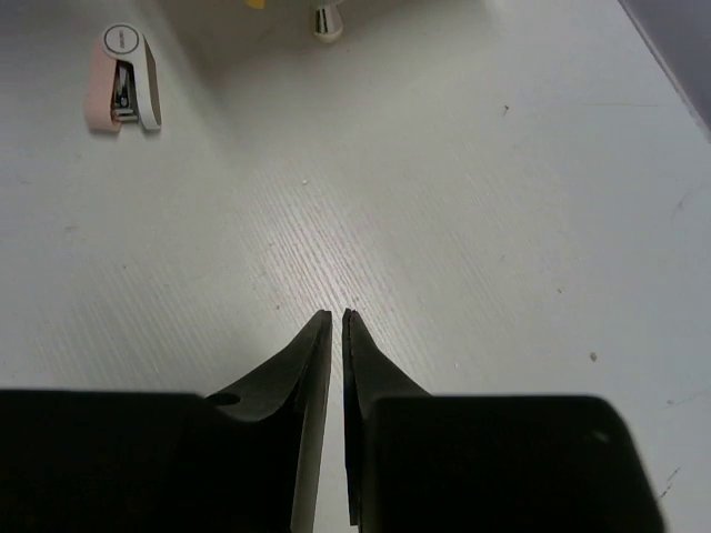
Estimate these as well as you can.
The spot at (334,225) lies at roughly 306 millimeters from the camera.
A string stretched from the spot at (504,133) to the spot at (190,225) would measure 250 millimeters.
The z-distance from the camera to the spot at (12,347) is 254 millimeters.
